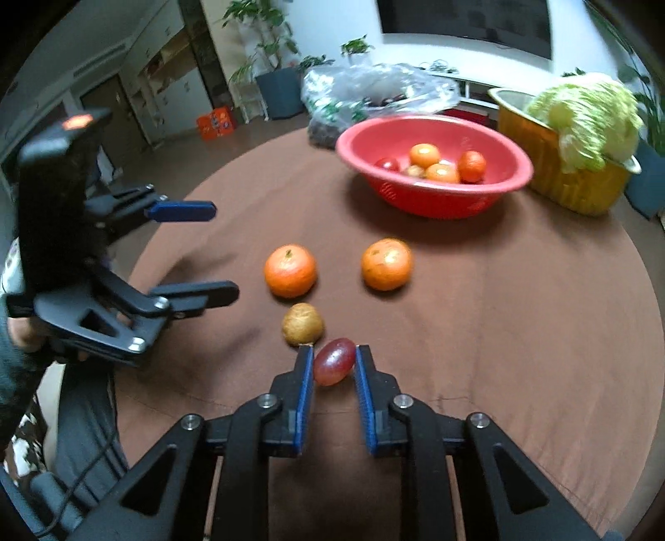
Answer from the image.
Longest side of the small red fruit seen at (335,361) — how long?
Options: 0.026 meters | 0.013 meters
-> 0.026 meters
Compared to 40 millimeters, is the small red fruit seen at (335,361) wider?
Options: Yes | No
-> No
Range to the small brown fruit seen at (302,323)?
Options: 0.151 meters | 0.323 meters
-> 0.151 meters
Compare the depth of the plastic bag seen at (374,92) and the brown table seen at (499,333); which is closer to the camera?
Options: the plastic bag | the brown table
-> the brown table
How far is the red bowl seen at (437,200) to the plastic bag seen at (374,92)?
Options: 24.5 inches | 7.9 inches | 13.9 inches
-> 13.9 inches
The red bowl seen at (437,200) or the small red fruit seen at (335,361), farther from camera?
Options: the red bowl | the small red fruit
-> the red bowl
